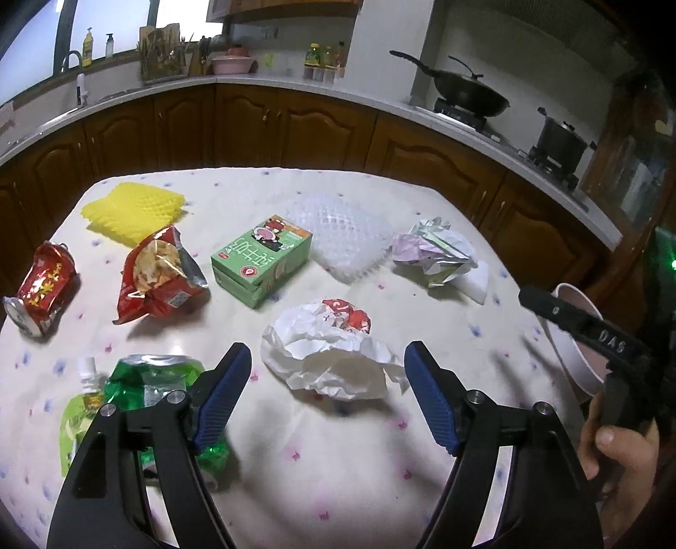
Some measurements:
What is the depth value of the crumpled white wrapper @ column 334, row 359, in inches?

Somewhere near 5.1 in.

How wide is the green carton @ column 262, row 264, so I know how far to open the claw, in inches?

Somewhere near 2.2 in.

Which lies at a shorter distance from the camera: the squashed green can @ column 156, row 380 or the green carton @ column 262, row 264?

The closer one is the squashed green can.

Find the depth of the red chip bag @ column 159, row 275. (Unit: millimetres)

About 160 mm from the camera.

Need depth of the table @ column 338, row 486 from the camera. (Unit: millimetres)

It's roughly 124 mm from the lens.

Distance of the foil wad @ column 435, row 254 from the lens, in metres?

It's about 0.231 m away.

